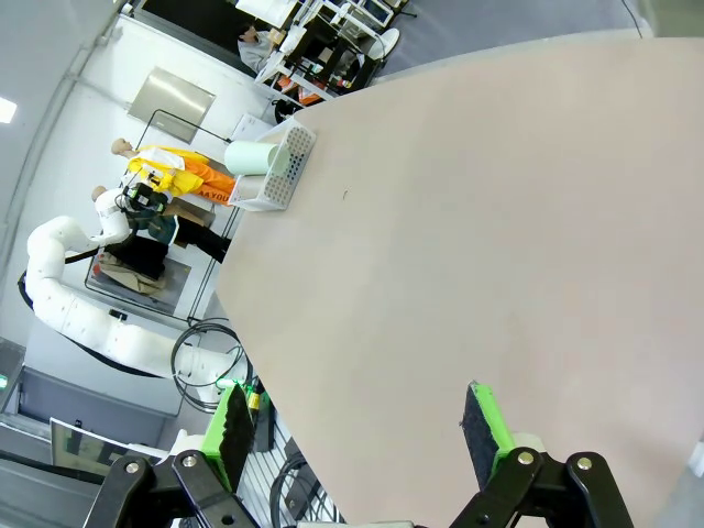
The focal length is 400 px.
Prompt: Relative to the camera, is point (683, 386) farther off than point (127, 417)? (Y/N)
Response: N

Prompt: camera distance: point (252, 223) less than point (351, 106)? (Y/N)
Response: N

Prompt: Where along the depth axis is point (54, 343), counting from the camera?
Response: roughly 3.47 m

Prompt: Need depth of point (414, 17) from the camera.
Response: roughly 2.75 m

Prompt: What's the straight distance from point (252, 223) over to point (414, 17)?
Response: roughly 2.72 m

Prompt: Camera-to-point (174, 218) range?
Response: roughly 3.34 m

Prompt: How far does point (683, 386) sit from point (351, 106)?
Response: roughly 0.76 m

